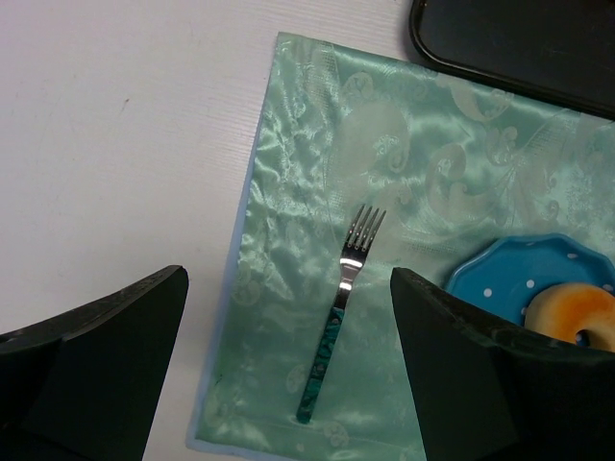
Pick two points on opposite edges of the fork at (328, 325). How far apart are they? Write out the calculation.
Actual size ≈ 20.8 cm
Opposite edges: (296, 415), (371, 208)
Size in the image = √((371 - 296)² + (415 - 208)²) = 220 px
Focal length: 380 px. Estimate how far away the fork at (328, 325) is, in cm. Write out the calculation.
Distance = focal length × actual size / size in the image = 380 × 20.8 / 220 = 35.9 cm
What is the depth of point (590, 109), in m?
0.34
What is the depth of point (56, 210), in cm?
34.1
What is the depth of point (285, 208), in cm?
34.4
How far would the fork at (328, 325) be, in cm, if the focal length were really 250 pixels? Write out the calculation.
Distance = focal length × actual size / size in the image = 250 × 20.8 / 220 = 23.6 cm
